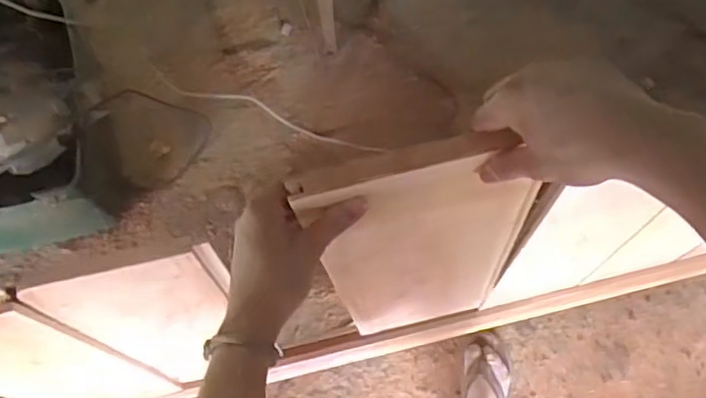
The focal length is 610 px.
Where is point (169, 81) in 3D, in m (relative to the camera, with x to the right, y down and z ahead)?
(-0.458, -0.293, 1.510)

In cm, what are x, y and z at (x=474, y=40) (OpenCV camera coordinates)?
(32.0, -41.9, 160.1)

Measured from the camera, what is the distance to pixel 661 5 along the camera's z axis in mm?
1552

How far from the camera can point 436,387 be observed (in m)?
1.349

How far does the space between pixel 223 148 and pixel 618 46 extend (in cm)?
107.4

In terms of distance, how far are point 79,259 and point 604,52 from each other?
1436 millimetres

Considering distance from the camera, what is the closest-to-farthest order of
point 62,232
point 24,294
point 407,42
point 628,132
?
point 628,132 → point 24,294 → point 62,232 → point 407,42

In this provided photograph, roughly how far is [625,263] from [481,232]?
646mm

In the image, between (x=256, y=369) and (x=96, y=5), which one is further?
(x=96, y=5)

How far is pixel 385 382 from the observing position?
1.367 meters

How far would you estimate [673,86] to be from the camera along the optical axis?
162.1 cm

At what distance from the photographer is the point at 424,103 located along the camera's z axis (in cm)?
150.9

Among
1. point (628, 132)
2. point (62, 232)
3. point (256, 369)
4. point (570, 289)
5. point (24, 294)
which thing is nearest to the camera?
point (628, 132)

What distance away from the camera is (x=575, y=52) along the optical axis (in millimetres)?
1642

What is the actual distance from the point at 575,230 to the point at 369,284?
618mm

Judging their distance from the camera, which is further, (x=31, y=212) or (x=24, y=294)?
(x=31, y=212)

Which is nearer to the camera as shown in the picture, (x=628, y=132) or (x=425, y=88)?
(x=628, y=132)

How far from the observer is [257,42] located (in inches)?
64.37

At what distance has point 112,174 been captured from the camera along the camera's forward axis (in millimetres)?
1300

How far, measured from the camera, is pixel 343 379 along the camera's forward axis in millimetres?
1368

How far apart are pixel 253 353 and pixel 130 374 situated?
75.6cm

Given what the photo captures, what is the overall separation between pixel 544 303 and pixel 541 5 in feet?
2.732

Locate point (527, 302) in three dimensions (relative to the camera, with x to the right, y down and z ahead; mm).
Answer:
(357, 210, 1236)
